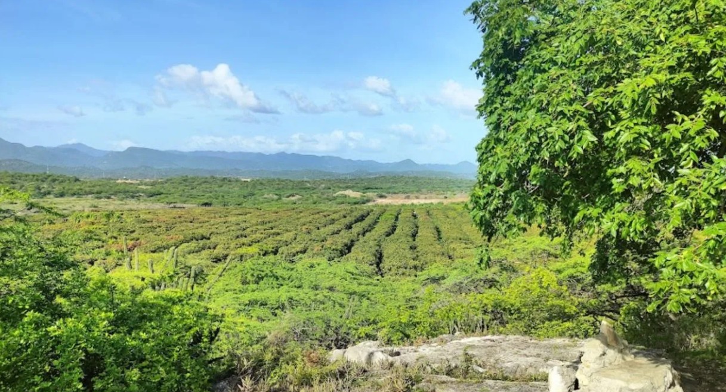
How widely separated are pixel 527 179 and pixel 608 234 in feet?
5.98

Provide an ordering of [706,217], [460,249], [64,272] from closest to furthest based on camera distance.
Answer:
[706,217], [64,272], [460,249]

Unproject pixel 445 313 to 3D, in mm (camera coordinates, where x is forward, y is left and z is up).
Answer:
(14461, -2747, -3903)

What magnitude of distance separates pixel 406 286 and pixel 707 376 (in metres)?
18.3

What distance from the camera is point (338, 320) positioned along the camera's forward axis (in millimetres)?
16547

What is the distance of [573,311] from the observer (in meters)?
12.1

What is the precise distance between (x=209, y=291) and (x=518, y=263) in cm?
1387

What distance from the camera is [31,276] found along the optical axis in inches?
298

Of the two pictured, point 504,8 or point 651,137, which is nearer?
point 651,137

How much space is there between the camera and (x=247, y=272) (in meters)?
24.8

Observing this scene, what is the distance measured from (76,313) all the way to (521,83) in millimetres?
6871

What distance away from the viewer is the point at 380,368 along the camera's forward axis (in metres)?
7.87

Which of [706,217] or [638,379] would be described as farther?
[638,379]

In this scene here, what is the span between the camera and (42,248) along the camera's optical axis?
8.70 m

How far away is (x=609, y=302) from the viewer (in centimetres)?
1330

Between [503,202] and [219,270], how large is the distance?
23741 millimetres

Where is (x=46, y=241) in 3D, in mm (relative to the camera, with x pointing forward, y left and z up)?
(10062, 7288, -1052)

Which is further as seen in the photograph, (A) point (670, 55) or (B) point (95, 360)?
(B) point (95, 360)

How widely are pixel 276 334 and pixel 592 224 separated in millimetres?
9121

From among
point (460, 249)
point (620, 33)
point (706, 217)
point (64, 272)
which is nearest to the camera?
point (706, 217)

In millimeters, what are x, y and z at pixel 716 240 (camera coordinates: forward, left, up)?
(3439, -2787, -350)

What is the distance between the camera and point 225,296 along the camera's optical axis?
63.1 ft

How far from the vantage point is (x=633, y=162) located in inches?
154
